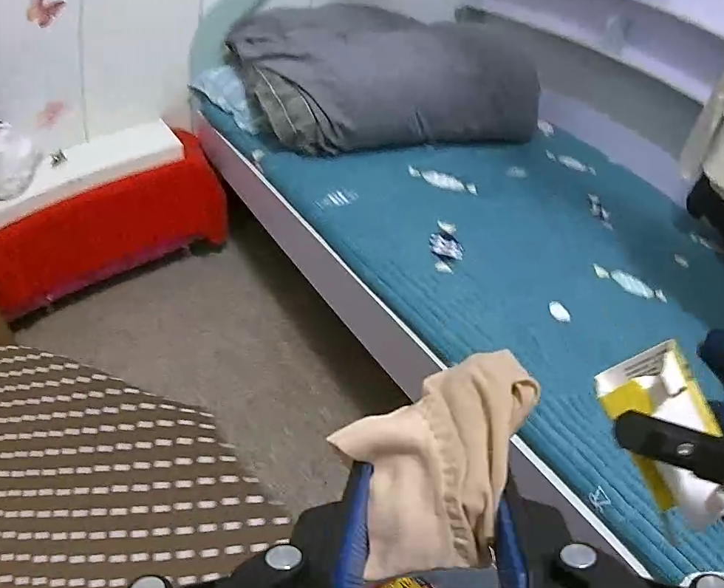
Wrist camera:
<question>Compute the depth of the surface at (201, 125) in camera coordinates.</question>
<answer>approximately 54.6 inches</answer>
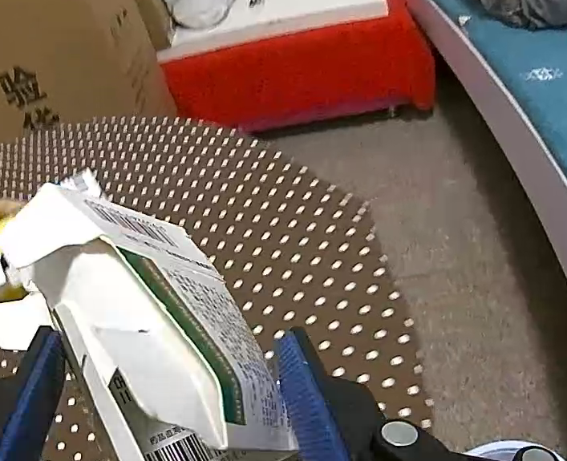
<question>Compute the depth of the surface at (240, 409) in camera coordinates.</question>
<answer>approximately 4.0 inches</answer>
